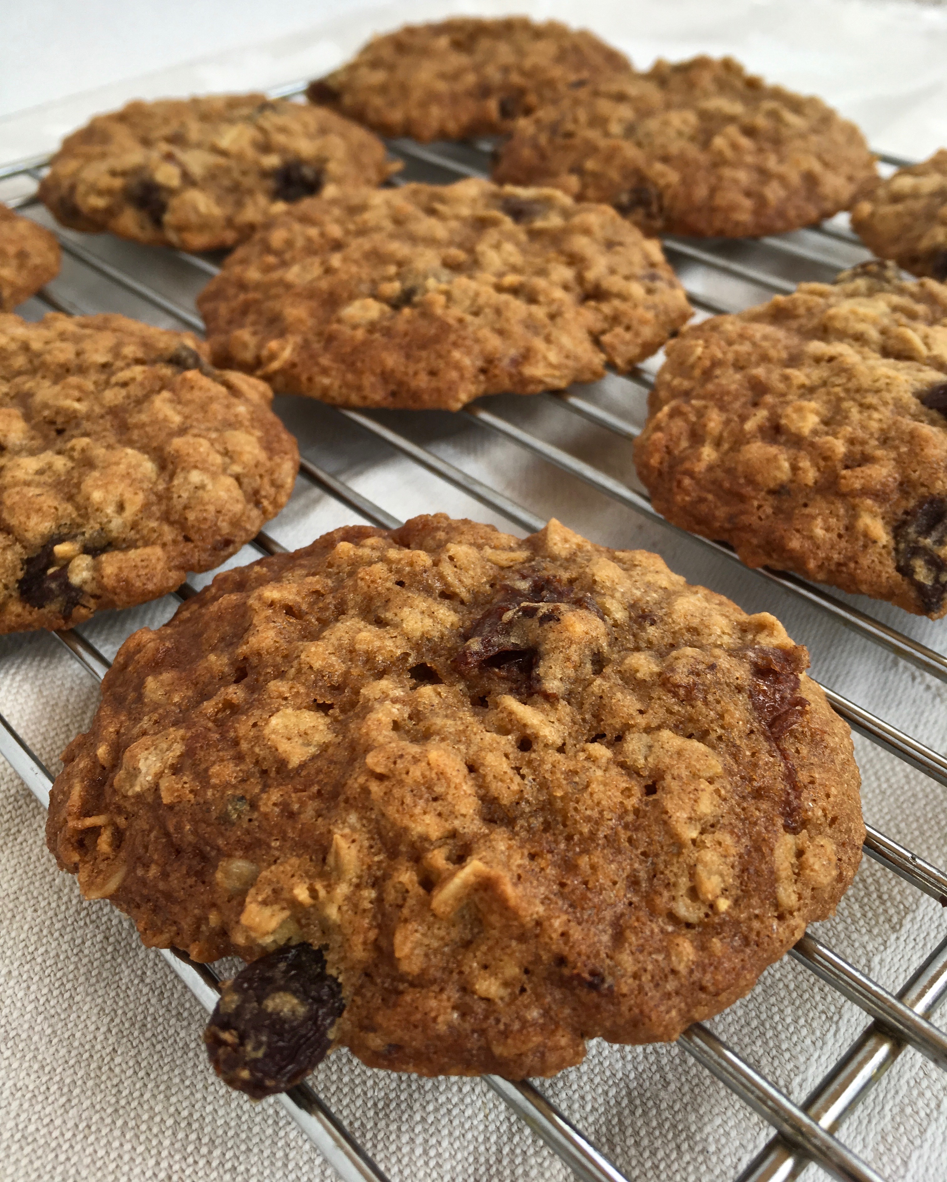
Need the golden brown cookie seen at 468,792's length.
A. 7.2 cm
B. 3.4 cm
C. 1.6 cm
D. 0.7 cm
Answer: A
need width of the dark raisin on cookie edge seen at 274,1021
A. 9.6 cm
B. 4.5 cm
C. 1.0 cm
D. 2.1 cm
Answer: C
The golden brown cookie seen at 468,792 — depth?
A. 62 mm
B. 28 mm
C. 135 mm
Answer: C
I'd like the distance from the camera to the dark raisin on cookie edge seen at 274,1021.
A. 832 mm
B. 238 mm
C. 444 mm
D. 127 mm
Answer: D
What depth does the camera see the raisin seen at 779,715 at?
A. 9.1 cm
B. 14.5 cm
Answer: B
